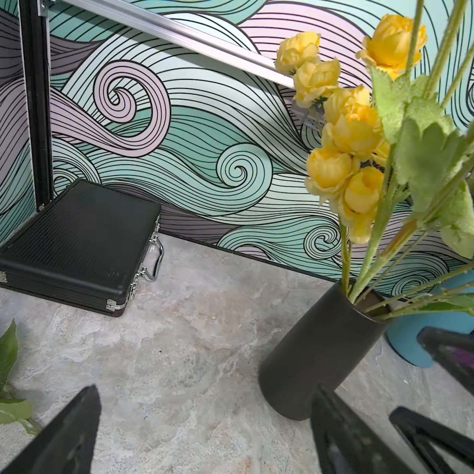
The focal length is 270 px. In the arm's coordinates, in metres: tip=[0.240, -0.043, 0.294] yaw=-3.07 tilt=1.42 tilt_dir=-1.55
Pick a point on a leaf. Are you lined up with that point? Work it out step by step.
Leaf: pixel (2, 410)
Spot straight below the gripper: below the picture
Offset right in the picture ≈ -0.155 m
Offset up in the picture ≈ 0.089 m
Picture right, in the arm's axes = (cos(yaw), sin(yaw)) = (cos(-3.07), sin(-3.07)) = (-0.997, -0.072)
Picture up, in the arm's axes = (-sin(yaw), cos(yaw)) = (0.072, -0.997)
Move = offset right · picture right + offset up · picture up = -0.155 · (-0.997, -0.072) + 0.089 · (0.072, -0.997) = (0.161, -0.078) m
New position = tip + move = (0.240, -0.043) + (0.161, -0.078) = (0.401, -0.121) m
Length of the move = √(0.161² + (-0.078)²) = 0.179 m
Lined up (within 0.02 m)? 0.179 ≥ 0.02, so no
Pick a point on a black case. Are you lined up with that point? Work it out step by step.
Black case: pixel (71, 259)
Spot straight below the gripper: below the picture
Offset right in the picture ≈ -0.159 m
Offset up in the picture ≈ 0.293 m
Picture right, in the arm's axes = (cos(yaw), sin(yaw)) = (cos(-3.07), sin(-3.07)) = (-0.997, -0.072)
Picture up, in the arm's axes = (-sin(yaw), cos(yaw)) = (0.072, -0.997)
Move = offset right · picture right + offset up · picture up = -0.159 · (-0.997, -0.072) + 0.293 · (0.072, -0.997) = (0.180, -0.281) m
New position = tip + move = (0.240, -0.043) + (0.180, -0.281) = (0.420, -0.324) m
Length of the move = √(0.180² + (-0.281)²) = 0.334 m
Lined up (within 0.02 m)? 0.334 ≥ 0.02, so no
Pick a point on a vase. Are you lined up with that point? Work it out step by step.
Vase: pixel (318, 352)
Spot straight below the gripper: below the picture
Offset right in the picture ≈ 0.205 m
Offset up in the picture ≈ 0.154 m
Picture right, in the arm's axes = (cos(yaw), sin(yaw)) = (cos(-3.07), sin(-3.07)) = (-0.997, -0.072)
Picture up, in the arm's axes = (-sin(yaw), cos(yaw)) = (0.072, -0.997)
Move = offset right · picture right + offset up · picture up = 0.205 · (-0.997, -0.072) + 0.154 · (0.072, -0.997) = (-0.193, -0.168) m
New position = tip + move = (0.240, -0.043) + (-0.193, -0.168) = (0.047, -0.211) m
Length of the move = √((-0.193)² + (-0.168)²) = 0.256 m
Lined up (within 0.02 m)? 0.256 ≥ 0.02, so no
